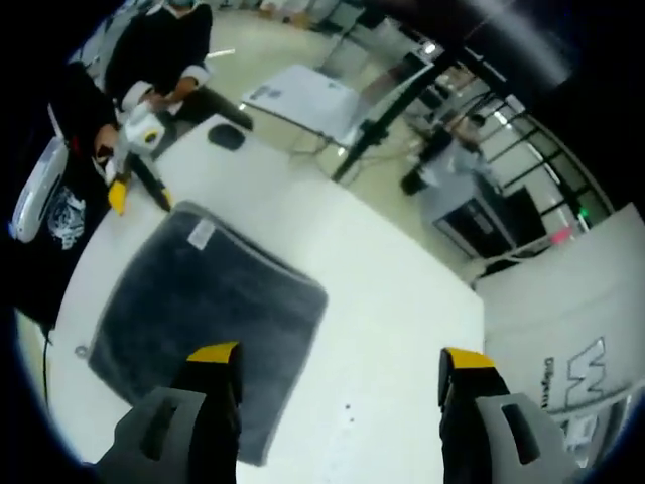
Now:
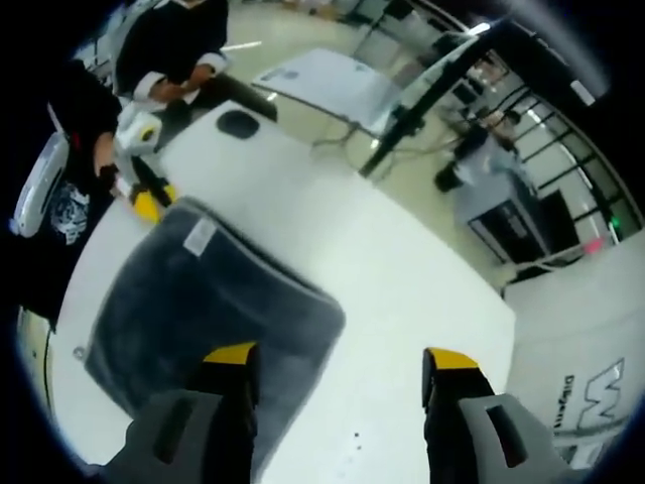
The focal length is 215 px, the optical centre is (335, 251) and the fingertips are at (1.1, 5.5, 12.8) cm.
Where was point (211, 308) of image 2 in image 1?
[214, 293]
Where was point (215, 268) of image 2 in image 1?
[216, 260]
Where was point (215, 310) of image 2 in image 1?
[218, 295]
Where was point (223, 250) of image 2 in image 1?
[222, 245]
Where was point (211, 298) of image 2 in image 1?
[214, 285]
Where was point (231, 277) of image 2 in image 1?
[230, 267]
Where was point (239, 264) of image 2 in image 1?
[236, 256]
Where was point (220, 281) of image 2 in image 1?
[221, 271]
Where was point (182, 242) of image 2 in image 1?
[187, 238]
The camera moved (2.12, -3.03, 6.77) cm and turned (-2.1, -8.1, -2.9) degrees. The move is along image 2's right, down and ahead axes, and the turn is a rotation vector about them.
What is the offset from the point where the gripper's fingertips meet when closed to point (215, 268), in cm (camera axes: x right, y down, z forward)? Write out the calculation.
Same point in image 1: (216, 260)
Lens distortion: large, but it mostly cancels out here
With the camera's turn undone = (216, 260) rotated by (2.1, 8.1, 2.9) degrees = (253, 247)
Shift in x = 253 − 215 = 38 px
Pixels from centre = 253 − 335 = -82 px
Depth = (focal length × move right − pixels from centre × move ahead) / shift = (215 × 2.12 − (-82) × 6.77) / 38 = (455.8 − (-555.14)) / 38 = 1010.94 / 38 = 26.6 cm
Right of the camera ≈ -16.9 cm
Down from the camera ≈ 2.4 cm
From the fingertips = (right, down, depth) − fingertips = (-16.9, 2.4, 26.6) − (1.1, 5.5, 12.8) = (-18.0, -3.1, 13.8) cm
Would closing now pinch that exact spot? no
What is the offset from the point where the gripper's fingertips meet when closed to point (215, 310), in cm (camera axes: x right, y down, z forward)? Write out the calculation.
Same point in image 1: (218, 295)
Lens distortion: large, but it mostly cancels out here
With the camera's turn undone = (218, 295) rotated by (2.1, 8.1, 2.9) degrees = (254, 280)
Shift in x = 254 − 215 = 39 px
Pixels from centre = 254 − 335 = -81 px
Depth = (focal length × move right − pixels from centre × move ahead) / shift = (215 × 2.12 − (-81) × 6.77) / 39 = (455.8 − (-548.37)) / 39 = 1004.17 / 39 = 25.7 cm
Right of the camera ≈ -16.8 cm
Down from the camera ≈ 8.1 cm
From the fingertips = (right, down, depth) − fingertips = (-16.8, 8.1, 25.7) − (1.1, 5.5, 12.8) = (-17.9, 2.6, 12.9) cm
Would closing now pinch that exact spot? no
